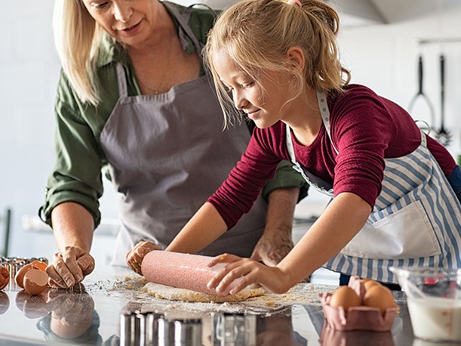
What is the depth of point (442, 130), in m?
2.795
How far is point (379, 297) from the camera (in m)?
1.011
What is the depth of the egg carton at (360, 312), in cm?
100.0
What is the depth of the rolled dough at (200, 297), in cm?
124.4
